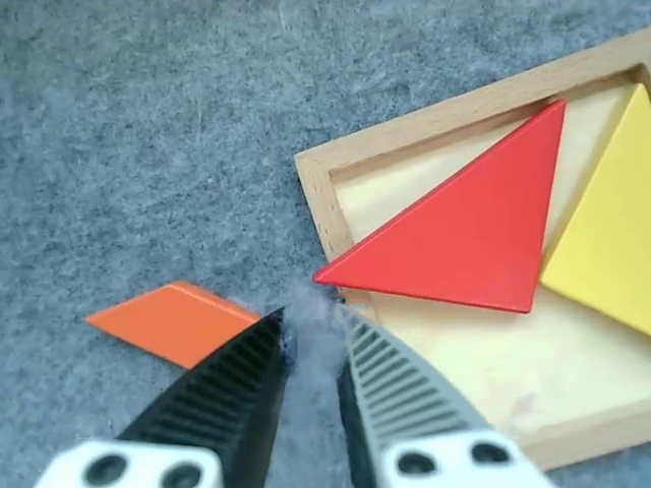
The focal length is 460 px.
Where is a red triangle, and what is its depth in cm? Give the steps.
Pixel: (464, 246)
Endpoints: (437, 187), (526, 311)
Size in pixels = sqrt((526 - 437)^2 + (311 - 187)^2) = 153 px
Real size: about 4.7 cm
Depth = focal length * real size / size in pixels = 460 * 4.7 / 153 = 14.1 cm
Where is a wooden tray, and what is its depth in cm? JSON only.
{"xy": [556, 375], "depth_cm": 14.7}
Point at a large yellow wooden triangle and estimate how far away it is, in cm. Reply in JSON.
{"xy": [597, 264], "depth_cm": 13.9}
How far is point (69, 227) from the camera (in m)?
0.165
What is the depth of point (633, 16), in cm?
14.6
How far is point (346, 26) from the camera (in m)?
0.156
